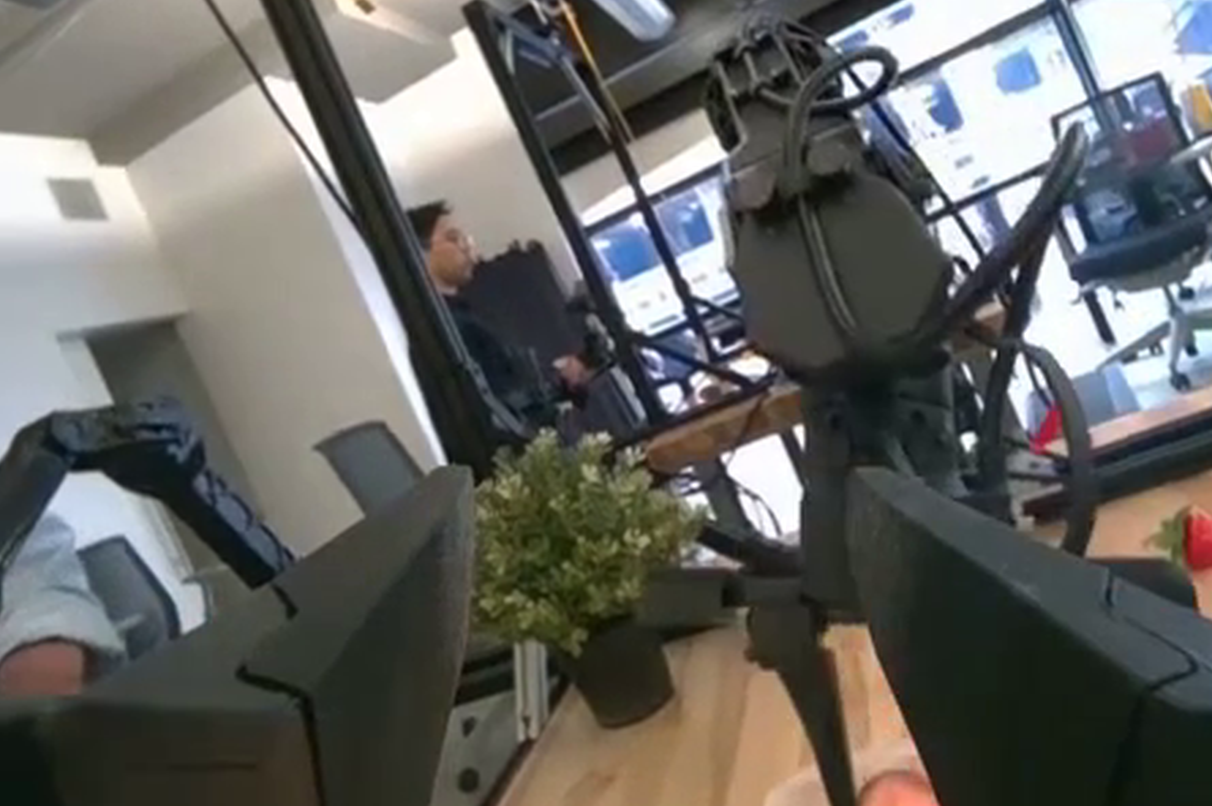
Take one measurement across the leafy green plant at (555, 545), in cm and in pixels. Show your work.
Physical size ≈ 16.3 cm
Edges: (486, 628), (631, 455)
Apparent size = √((631 − 486)² + (628 − 455)²) = 226 px
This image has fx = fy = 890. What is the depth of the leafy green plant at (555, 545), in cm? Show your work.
Distance from the camera = focal length × physical size / apparent size = 890 × 16.3 / 226 = 64.2 cm
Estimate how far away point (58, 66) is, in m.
3.56
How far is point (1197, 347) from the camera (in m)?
3.66
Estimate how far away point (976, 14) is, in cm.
412.6
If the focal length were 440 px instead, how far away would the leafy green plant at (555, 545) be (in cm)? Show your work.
Distance from the camera = focal length × physical size / apparent size = 440 × 16.3 / 226 = 31.7 cm
